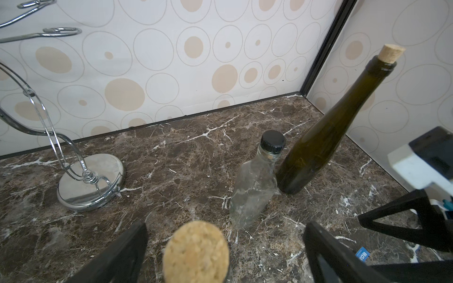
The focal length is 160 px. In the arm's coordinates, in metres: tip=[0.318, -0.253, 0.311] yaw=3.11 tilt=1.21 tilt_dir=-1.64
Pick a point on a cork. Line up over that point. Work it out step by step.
Cork: at (196, 252)
Spot straight below the gripper: (209, 275)
Gap right in the picture: about -0.013 m
Gap up in the picture: about -0.016 m, ignoring height (the point only appears above the landing spot because of the viewpoint)
Picture right, in the arm's axes = (cos(yaw), sin(yaw)) = (cos(3.11), sin(3.11)) = (-1.000, 0.032)
Picture up, in the arm's axes = (-sin(yaw), cos(yaw)) = (-0.032, -1.000)
Move = gap right * picture right + gap up * picture up = -0.013 * (-1.000, 0.032) + (-0.016) * (-0.032, -1.000) = (0.014, 0.016) m
New position = tip + move = (0.318, -0.253) + (0.014, 0.016) = (0.332, -0.237) m
Length of the move = sqrt(0.014^2 + 0.016^2) = 0.021 m
Lined up already (within 0.02 m)? 0.021 >= 0.02, so no
